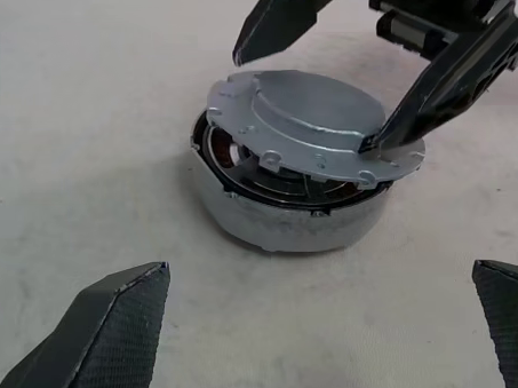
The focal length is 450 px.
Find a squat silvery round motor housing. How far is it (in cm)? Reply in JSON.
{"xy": [285, 181], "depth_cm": 15.7}
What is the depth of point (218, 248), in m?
0.168
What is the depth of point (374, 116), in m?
0.170
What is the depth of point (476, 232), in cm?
18.7
